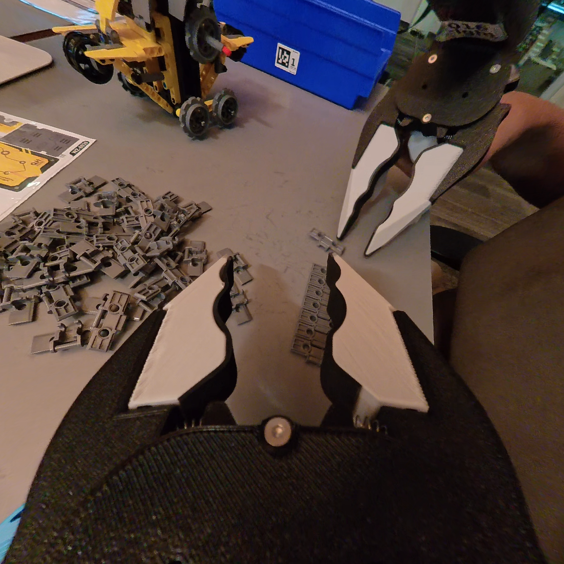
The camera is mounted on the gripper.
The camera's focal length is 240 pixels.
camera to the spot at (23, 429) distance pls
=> It's about 0.124 meters away.
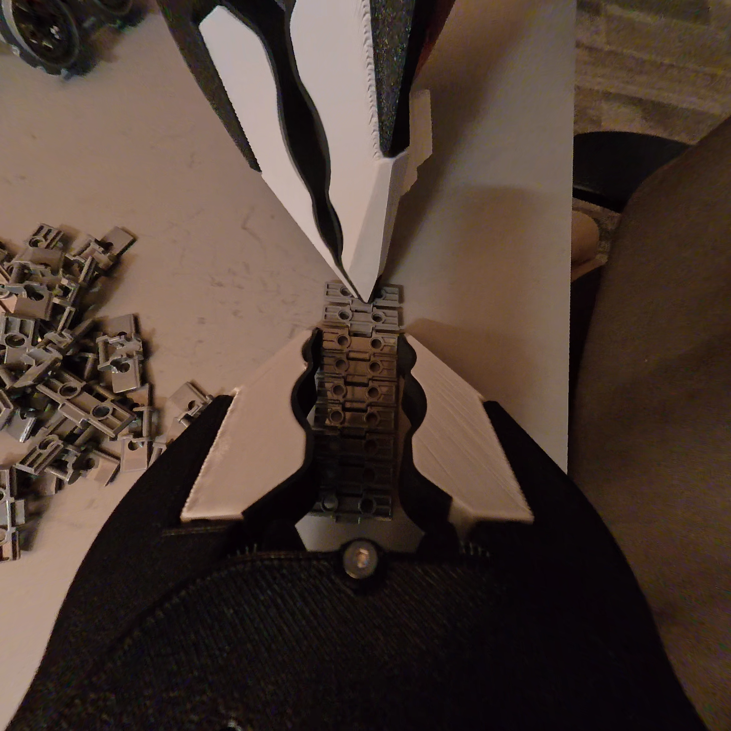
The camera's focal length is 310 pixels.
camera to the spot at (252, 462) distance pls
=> It's about 0.073 meters away.
